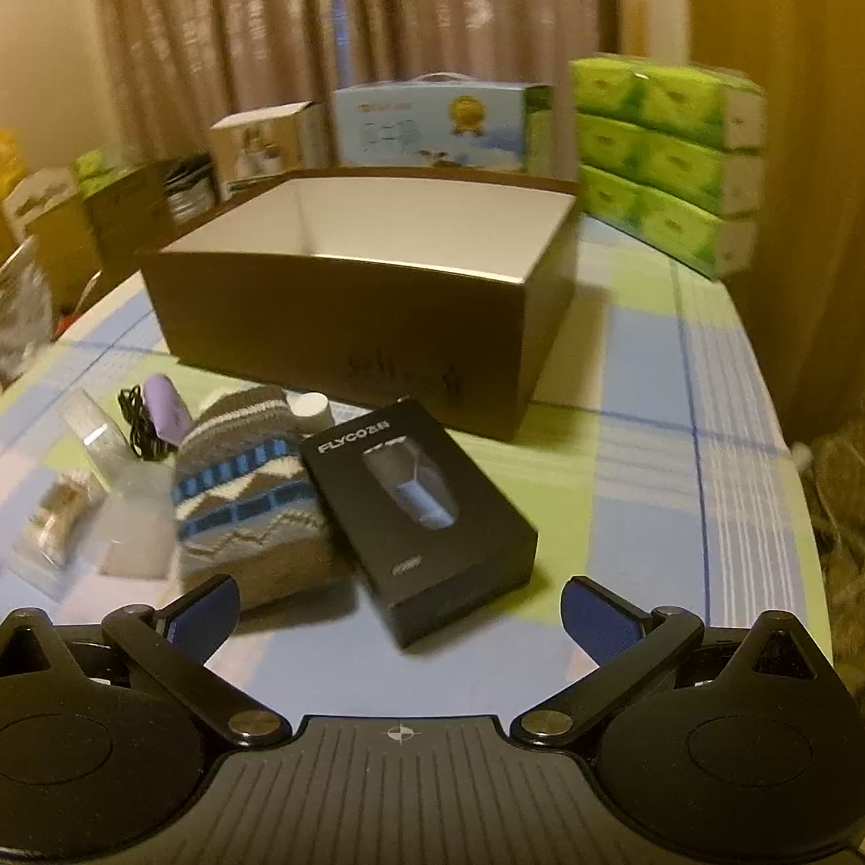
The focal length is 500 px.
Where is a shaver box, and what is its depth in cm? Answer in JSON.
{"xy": [436, 539], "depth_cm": 22.8}
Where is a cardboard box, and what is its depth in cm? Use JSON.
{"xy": [262, 142], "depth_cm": 56.7}
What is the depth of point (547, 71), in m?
1.059
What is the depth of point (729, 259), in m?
0.469
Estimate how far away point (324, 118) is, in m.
0.637
